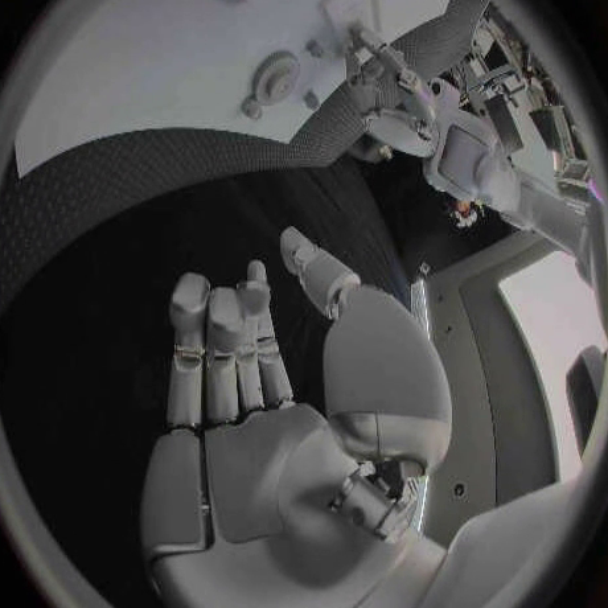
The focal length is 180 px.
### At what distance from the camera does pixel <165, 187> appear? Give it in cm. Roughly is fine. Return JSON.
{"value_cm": 17}

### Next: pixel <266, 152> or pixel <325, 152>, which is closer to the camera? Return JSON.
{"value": "pixel <266, 152>"}

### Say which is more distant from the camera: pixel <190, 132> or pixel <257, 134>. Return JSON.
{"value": "pixel <257, 134>"}

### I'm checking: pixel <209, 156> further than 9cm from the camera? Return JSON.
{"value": true}

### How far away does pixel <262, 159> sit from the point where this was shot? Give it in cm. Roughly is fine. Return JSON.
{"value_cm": 31}

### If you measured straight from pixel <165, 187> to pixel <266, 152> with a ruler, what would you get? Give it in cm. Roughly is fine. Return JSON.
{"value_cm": 20}

